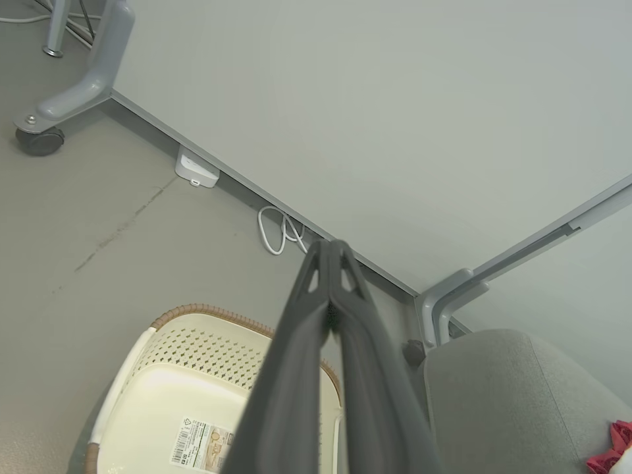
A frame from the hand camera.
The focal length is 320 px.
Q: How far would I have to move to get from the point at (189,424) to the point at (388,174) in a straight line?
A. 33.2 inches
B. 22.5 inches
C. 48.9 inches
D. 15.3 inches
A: B.
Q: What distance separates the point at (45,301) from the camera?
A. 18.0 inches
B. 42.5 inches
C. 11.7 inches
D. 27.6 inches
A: A.
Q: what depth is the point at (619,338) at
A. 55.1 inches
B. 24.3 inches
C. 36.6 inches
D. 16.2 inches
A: C.
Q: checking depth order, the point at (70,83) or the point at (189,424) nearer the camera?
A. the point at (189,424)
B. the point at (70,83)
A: A.
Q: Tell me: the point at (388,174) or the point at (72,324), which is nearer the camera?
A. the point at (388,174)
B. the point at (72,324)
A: B.
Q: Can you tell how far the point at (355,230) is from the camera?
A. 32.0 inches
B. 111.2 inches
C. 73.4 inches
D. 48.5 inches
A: A.
